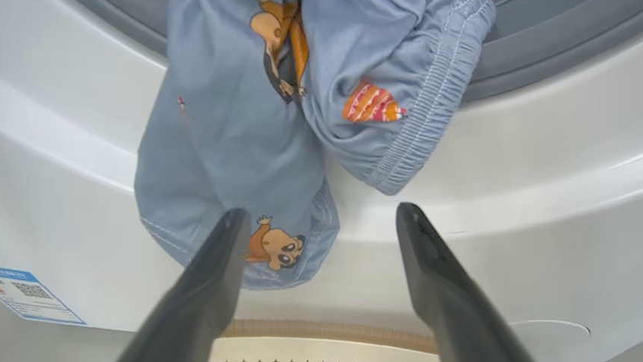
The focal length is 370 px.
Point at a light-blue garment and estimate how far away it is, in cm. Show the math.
Pixel: (396, 16)
Edges: (167, 38), (429, 154)
Span in the image = sqrt((429 - 167)^2 + (154 - 38)^2) = 287 px
Actual span ≈ 10.2 cm
Depth = focal length * actual span / span in the image = 370 * 10.2 / 287 = 13.1 cm
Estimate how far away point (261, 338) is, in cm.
26.4
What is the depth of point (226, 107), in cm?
13.5
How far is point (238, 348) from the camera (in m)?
0.27
